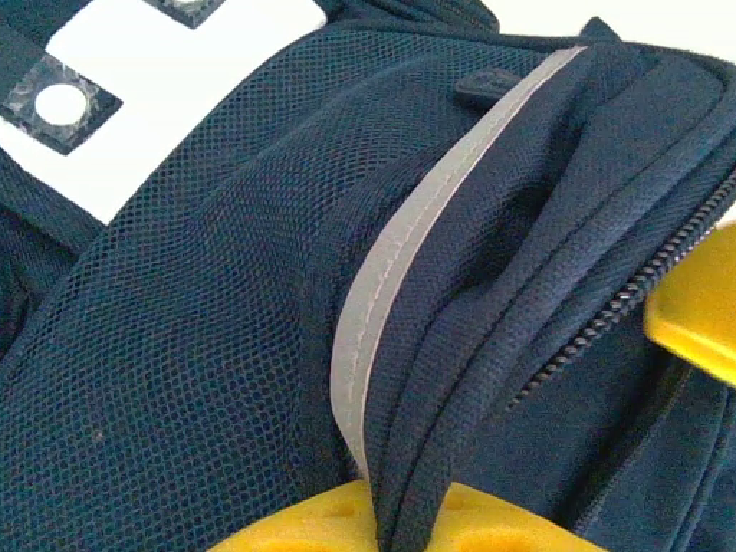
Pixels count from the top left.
[INFO] viewer distance to the surface at (515, 367): 7 cm
[INFO] viewer distance to the surface at (531, 203): 9 cm
[INFO] viewer distance to the surface at (618, 511): 17 cm
[INFO] viewer distance to the surface at (551, 276): 7 cm
[INFO] viewer distance to the surface at (621, 259): 7 cm
[INFO] viewer distance to the surface at (128, 352): 14 cm
[INFO] depth at the surface at (40, 276): 17 cm
[INFO] the surface at (618, 511)–the surface at (128, 352) distance: 15 cm
